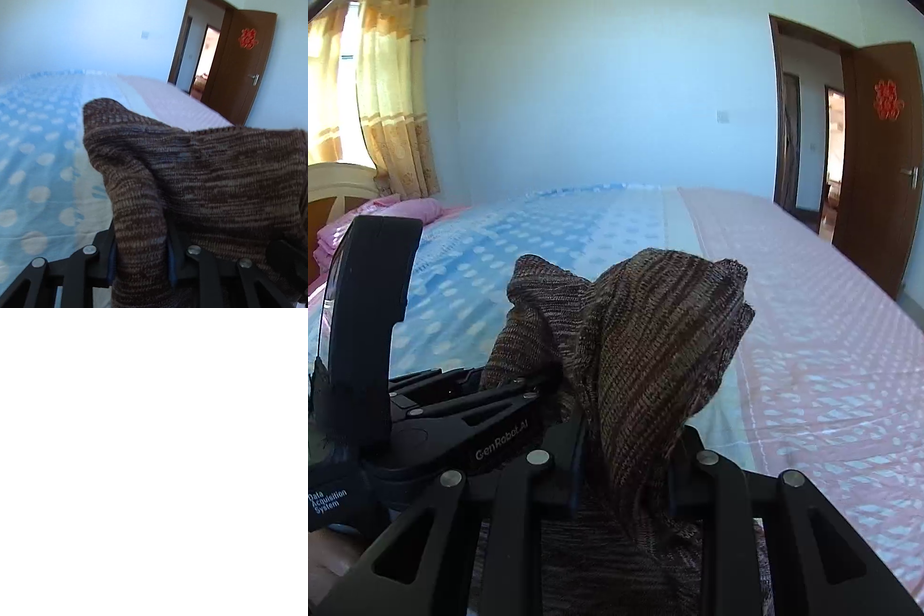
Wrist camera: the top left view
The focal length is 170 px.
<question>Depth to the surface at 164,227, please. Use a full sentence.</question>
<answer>From the viewpoint of this photo, the surface at 164,227 is 9.3 centimeters away.</answer>
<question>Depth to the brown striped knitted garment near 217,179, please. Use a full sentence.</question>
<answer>From the viewpoint of this photo, the brown striped knitted garment near 217,179 is 10.9 centimeters away.</answer>
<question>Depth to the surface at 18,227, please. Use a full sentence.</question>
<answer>From the viewpoint of this photo, the surface at 18,227 is 14.3 centimeters away.</answer>
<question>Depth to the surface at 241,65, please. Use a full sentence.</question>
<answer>From the viewpoint of this photo, the surface at 241,65 is 197.4 centimeters away.</answer>
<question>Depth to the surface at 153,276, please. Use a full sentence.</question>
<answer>From the viewpoint of this photo, the surface at 153,276 is 7.9 centimeters away.</answer>
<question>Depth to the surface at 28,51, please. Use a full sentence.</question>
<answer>From the viewpoint of this photo, the surface at 28,51 is 133.7 centimeters away.</answer>
